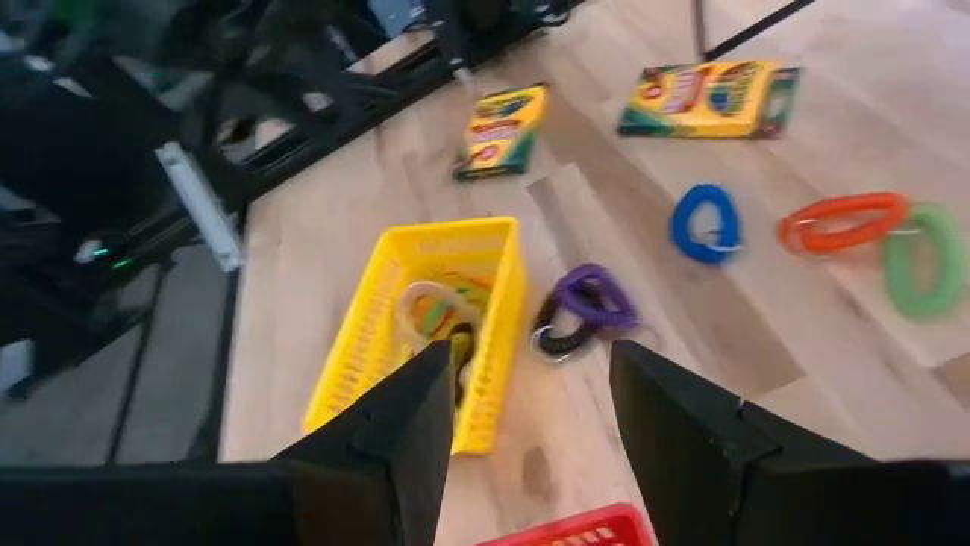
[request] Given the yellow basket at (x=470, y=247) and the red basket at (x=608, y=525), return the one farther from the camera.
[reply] yellow basket
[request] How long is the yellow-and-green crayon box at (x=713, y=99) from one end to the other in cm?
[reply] 11.4
